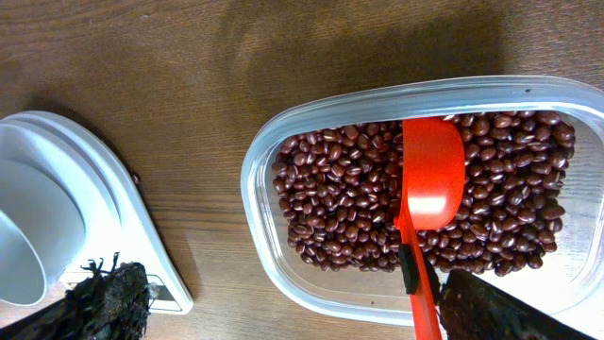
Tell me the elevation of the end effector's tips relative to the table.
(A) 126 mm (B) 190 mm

A

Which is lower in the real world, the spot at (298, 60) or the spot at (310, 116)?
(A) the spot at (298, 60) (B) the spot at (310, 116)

A

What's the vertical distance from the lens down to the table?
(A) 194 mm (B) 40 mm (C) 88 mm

A

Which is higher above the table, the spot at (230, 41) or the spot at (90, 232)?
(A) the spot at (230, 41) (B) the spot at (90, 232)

B

